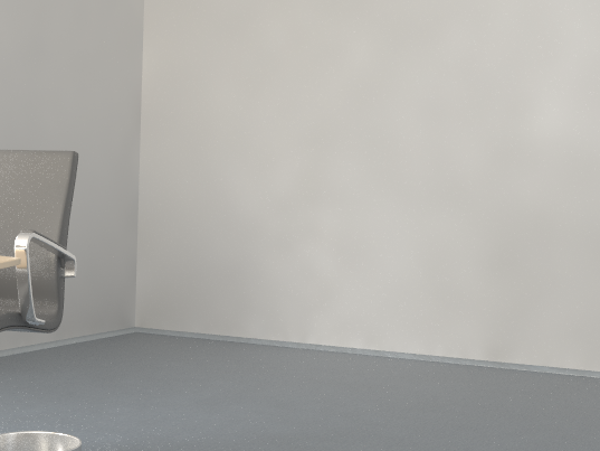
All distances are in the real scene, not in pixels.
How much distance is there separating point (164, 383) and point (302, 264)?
1702mm

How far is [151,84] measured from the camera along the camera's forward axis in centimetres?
673

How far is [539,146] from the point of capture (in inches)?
226

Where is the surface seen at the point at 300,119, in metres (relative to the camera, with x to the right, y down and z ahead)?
(0.00, -0.67, 6.31)

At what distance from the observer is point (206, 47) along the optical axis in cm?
657

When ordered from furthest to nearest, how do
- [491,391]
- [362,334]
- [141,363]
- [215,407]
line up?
1. [362,334]
2. [141,363]
3. [491,391]
4. [215,407]

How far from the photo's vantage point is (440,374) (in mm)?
5477

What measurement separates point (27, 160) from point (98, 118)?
10.0 ft

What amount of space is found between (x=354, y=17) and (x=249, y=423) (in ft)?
10.00

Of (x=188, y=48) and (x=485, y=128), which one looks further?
(x=188, y=48)

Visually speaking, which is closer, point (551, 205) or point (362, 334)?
point (551, 205)

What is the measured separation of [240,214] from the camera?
21.2 feet

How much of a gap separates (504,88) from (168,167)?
228 centimetres

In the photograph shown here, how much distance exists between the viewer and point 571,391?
5.12m

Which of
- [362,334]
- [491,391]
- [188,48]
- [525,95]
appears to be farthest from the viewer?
[188,48]

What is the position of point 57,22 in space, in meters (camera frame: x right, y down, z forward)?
(-1.45, -1.21, 5.86)

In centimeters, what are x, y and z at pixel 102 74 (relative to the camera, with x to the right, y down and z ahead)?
(-127, -97, 631)

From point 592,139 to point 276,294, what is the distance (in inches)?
83.8

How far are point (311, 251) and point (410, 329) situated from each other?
2.61 ft

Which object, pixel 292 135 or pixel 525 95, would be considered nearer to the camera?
pixel 525 95

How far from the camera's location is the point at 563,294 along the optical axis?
18.7ft

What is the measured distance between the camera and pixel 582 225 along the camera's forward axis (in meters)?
5.66

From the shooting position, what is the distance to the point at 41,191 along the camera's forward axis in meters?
3.26
